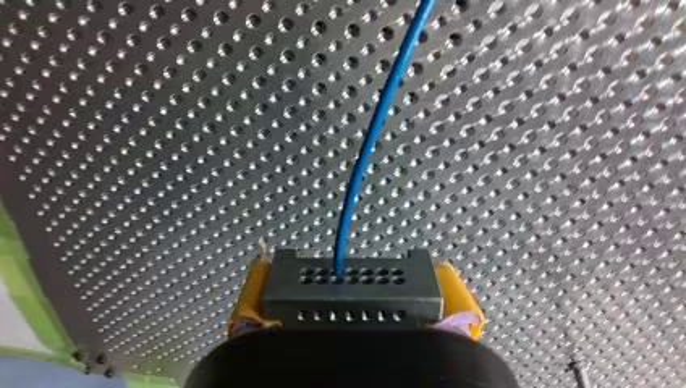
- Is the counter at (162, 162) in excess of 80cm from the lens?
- No
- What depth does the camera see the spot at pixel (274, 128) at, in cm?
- In this image, the depth of the spot at pixel (274, 128) is roughly 34.5cm.
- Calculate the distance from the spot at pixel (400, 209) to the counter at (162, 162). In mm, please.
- The spot at pixel (400, 209) and the counter at (162, 162) are 189mm apart.
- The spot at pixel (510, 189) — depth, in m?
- Seen from the camera, the spot at pixel (510, 189) lies at a depth of 0.354m.
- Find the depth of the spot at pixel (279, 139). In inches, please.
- The distance from the camera to the spot at pixel (279, 139) is 13.8in.
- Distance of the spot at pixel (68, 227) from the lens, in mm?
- Along the camera's viewing axis, the spot at pixel (68, 227) is 444mm out.
